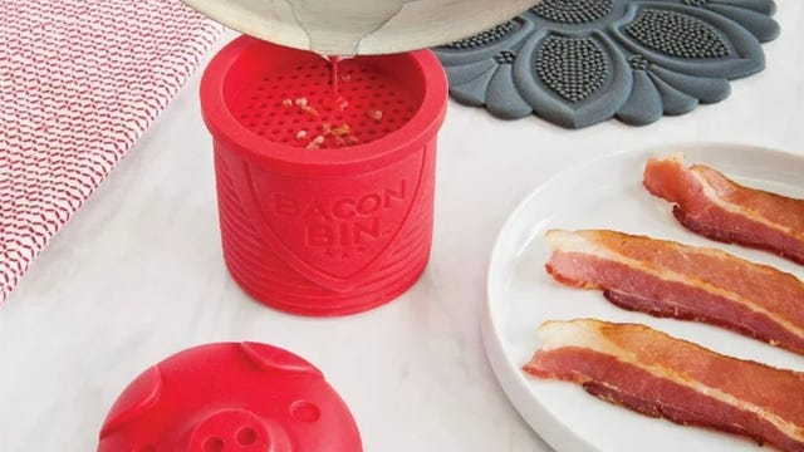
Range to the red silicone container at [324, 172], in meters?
0.681
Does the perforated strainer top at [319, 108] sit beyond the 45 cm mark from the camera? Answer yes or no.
Yes
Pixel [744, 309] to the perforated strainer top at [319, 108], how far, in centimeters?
18.9
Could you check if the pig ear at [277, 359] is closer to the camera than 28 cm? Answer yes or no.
No
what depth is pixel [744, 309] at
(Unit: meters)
0.723
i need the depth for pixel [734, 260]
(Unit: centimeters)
74.2
